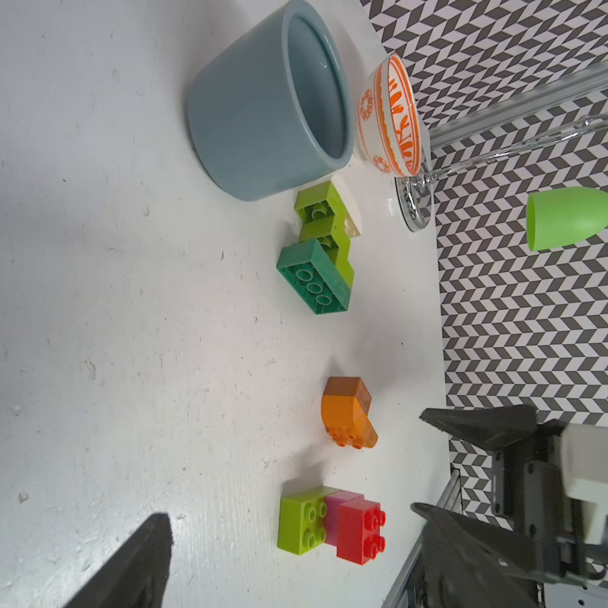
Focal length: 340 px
How far must you still advance to be level with the lime green brick @ (303, 507), in centimeters? Depth-wise, along the approach, the lime green brick @ (303, 507) lies in front of the fingers by 10.0 cm.
left or right for the lime green brick @ (303, 507) Relative to my fingers, the lime green brick @ (303, 507) is on my right.
